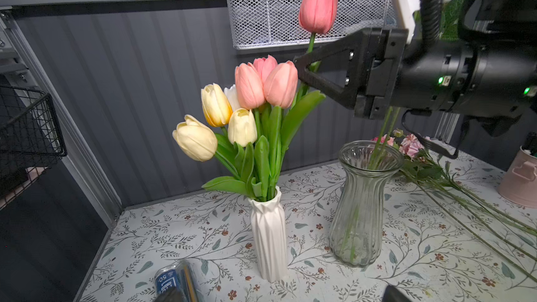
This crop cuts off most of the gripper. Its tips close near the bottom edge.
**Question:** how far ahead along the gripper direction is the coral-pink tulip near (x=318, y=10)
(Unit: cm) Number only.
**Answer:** 17.8

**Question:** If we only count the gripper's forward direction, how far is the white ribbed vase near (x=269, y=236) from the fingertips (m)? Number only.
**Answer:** 0.194

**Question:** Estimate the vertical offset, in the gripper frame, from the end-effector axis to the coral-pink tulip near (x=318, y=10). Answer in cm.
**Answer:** 13.0 up

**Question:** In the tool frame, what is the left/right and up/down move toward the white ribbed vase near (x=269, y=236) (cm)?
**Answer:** 1.6 left; 13.9 down

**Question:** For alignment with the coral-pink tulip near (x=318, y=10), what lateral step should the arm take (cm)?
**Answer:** 3.6 right

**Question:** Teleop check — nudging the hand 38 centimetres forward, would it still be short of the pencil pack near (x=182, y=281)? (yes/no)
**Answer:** no

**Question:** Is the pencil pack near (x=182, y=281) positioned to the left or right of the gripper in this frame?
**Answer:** left

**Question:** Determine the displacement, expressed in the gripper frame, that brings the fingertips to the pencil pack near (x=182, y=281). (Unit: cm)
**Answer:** 16.2 left; 21.5 down; 17.6 forward

